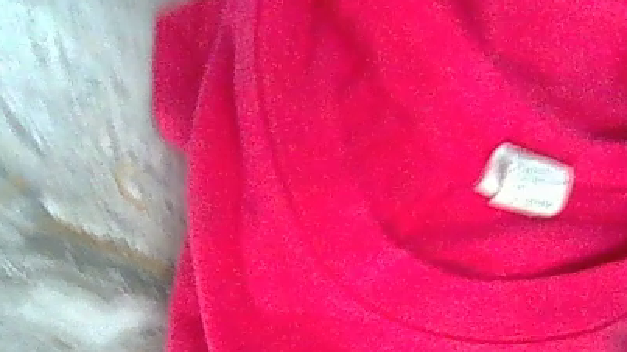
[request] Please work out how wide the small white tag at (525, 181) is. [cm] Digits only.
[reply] 2.0
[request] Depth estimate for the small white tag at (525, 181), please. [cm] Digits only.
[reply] 19.4
